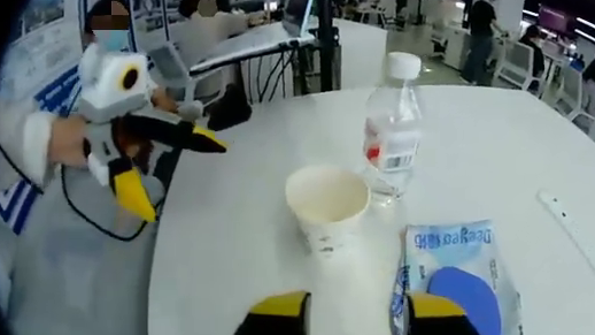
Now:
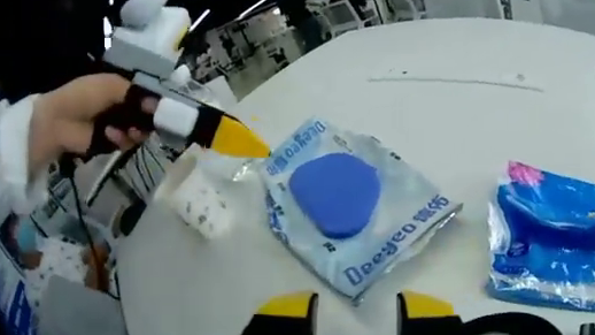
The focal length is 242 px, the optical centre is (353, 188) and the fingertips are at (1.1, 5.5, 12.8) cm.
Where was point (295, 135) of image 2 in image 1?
[464, 227]
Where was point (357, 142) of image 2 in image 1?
[504, 285]
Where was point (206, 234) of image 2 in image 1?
[314, 248]
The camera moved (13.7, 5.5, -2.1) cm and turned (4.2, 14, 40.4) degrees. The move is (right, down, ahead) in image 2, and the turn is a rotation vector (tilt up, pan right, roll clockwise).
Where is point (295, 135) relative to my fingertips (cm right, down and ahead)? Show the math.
Match in image 1: (464, 227)
Lens distortion: too large to triangulate
Estimated depth ≈ 28.2 cm
Right of the camera ≈ -7.0 cm
Down from the camera ≈ -6.4 cm
From the fingertips = (right, down, depth) − fingertips = (-7.0, -6.4, 28.2) − (1.1, 5.5, 12.8) = (-8.1, -11.9, 15.4) cm
Between the fingers? no
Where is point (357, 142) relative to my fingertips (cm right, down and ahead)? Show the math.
Match in image 1: (504, 285)
Lens distortion: too large to triangulate
Estimated depth ≈ 24.9 cm
Right of the camera = (x − centre x) × depth ÷ focal length = (357 − 353) × 24.9 ÷ 242 = 0.4 cm
Down from the camera = (y − centre y) × depth ÷ focal length = (142 − 188) × 24.9 ÷ 242 = -4.7 cm
From the fingertips = (right, down, depth) − fingertips = (0.4, -4.7, 24.9) − (1.1, 5.5, 12.8) = (-0.7, -10.2, 12.1) cm
Between the fingers? no
